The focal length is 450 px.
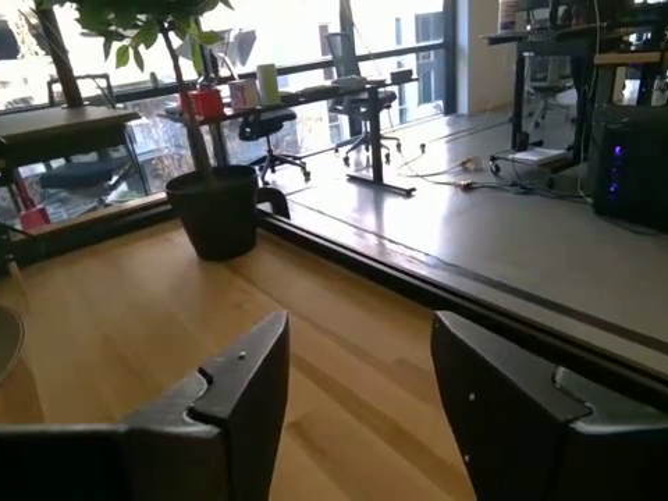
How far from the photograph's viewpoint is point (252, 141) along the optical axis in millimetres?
3635

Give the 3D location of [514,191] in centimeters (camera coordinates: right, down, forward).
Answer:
(121.4, -39.9, 306.7)

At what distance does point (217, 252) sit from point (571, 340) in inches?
16.04

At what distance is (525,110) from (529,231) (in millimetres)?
1878

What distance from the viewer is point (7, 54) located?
2.81 m

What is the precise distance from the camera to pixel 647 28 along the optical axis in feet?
6.71

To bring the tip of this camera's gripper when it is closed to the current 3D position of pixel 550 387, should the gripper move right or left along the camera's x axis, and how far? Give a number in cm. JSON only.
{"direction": "right", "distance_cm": 2.4}

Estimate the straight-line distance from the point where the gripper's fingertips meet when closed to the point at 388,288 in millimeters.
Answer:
367

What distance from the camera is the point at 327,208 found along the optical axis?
10.441ft

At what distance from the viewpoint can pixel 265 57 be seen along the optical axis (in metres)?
3.37

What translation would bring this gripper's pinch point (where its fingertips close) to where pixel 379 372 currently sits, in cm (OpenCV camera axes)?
(2.7, 7.7, 24.8)

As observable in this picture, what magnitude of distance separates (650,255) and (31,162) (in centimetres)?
242.7

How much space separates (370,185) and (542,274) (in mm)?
1698

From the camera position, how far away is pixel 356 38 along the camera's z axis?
4.01 metres

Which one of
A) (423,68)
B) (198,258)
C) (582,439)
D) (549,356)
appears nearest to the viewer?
(582,439)

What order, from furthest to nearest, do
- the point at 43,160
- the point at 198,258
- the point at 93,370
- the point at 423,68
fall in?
the point at 423,68, the point at 43,160, the point at 198,258, the point at 93,370

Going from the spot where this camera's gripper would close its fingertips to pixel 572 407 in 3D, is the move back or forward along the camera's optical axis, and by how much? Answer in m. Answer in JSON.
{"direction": "back", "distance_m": 0.048}

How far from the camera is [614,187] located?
246.2 cm

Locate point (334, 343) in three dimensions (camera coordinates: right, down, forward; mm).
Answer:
(0, 82, 399)

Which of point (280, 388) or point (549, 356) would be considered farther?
point (549, 356)

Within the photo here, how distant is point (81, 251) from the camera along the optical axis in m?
0.66

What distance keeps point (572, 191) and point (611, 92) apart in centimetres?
62.4

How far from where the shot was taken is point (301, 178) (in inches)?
154.40

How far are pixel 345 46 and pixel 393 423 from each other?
3.75m

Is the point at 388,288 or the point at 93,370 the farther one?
the point at 388,288

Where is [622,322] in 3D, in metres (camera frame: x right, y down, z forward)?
(1.074, 0.267, 1.687)

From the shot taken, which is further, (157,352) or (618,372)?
(157,352)
